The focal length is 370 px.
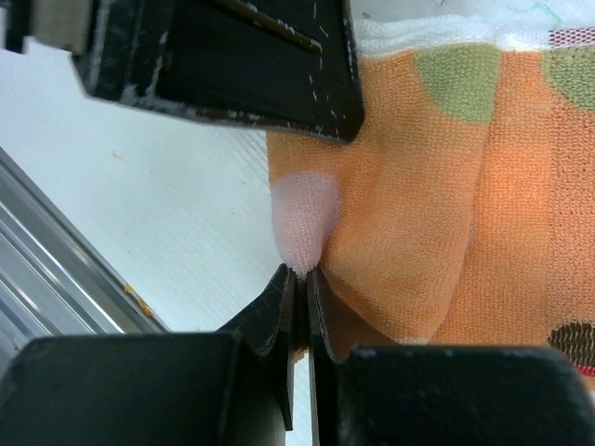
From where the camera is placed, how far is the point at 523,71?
12.8 centimetres

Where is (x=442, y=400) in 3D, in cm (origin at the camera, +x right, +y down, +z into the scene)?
(1.2, 1.4, 3.0)

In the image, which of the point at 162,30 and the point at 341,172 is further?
the point at 341,172

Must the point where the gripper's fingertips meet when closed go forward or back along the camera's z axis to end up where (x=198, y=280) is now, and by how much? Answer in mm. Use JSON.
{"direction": "forward", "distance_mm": 50}

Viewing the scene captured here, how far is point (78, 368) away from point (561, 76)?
0.516 ft

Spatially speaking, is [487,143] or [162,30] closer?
[162,30]

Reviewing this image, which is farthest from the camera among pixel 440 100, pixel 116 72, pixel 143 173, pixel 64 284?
pixel 64 284

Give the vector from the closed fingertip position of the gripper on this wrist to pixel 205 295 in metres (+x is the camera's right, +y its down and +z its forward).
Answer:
(-0.053, 0.019, 0.051)

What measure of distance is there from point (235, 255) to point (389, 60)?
0.115 metres

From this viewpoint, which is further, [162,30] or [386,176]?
[386,176]

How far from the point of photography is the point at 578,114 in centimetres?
12.5

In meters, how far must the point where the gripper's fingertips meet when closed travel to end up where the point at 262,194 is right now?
0.048

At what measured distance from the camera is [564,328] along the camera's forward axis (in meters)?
0.135

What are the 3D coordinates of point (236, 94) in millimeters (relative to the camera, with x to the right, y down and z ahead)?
(-17, -34, 92)

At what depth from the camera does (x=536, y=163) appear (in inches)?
5.13

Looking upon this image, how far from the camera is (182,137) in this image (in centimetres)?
18.3

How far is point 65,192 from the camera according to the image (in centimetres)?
21.2

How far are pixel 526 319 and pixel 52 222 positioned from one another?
0.254m

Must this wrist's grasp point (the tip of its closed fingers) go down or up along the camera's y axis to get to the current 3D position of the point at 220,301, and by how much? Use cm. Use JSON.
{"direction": "down", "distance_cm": 2.2}

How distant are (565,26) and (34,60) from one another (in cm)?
25.1

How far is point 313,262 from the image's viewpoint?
13.7 centimetres

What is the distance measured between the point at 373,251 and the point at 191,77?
89 mm

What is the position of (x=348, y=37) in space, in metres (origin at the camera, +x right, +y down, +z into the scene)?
(0.013, -0.058, 0.110)

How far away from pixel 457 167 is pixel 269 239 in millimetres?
93

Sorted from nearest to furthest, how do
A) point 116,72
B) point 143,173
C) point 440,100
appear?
point 116,72
point 440,100
point 143,173

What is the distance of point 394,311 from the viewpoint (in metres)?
0.140

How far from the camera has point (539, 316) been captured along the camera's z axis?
0.449 feet
